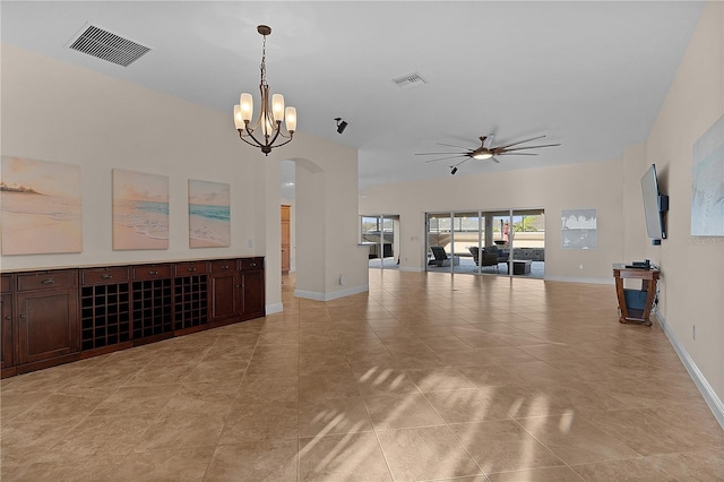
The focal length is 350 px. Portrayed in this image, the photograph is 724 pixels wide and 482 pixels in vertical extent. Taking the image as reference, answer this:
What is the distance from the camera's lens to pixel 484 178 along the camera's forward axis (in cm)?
1049

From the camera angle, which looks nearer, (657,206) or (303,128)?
(657,206)

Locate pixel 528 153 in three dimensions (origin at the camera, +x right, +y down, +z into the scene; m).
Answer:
(3.79, -1.99, 7.92)

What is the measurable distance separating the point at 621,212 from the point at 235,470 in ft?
32.3

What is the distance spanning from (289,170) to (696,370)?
8.53m

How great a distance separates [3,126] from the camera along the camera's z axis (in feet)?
10.7

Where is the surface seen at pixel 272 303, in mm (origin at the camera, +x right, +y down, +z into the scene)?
(-1435, 1002, 5574)

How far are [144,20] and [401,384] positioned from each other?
3754mm

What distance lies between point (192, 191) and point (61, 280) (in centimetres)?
179

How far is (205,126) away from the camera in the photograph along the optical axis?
488cm

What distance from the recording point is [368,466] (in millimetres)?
1918

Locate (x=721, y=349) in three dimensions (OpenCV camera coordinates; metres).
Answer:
(2.50, 0.75, 2.44)

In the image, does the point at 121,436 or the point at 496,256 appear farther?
the point at 496,256

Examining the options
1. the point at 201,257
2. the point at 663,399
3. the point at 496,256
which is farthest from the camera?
the point at 496,256

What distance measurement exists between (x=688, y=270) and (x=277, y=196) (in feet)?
16.9

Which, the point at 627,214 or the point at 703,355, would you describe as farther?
the point at 627,214

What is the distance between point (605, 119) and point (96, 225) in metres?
7.23

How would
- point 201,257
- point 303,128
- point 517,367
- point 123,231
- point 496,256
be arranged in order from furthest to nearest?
point 496,256
point 303,128
point 201,257
point 123,231
point 517,367

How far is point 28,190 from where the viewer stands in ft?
11.1

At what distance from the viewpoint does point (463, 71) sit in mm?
3893

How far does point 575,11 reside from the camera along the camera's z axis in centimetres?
284

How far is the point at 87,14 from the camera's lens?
2.89 m

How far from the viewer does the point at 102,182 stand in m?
3.91
